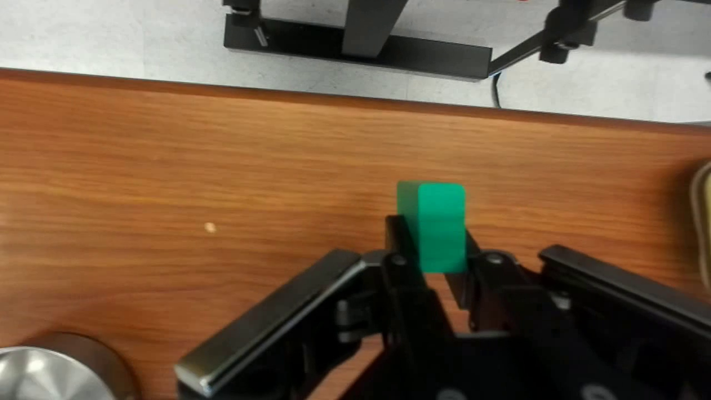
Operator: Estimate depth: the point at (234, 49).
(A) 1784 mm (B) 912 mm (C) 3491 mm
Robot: B
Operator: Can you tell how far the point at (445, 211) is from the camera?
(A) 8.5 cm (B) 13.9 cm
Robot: B
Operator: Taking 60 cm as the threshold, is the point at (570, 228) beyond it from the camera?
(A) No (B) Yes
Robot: A
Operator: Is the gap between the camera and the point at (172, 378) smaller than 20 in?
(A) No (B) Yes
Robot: B
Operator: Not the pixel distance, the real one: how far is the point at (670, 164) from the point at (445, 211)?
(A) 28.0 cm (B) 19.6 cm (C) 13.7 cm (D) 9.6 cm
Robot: B
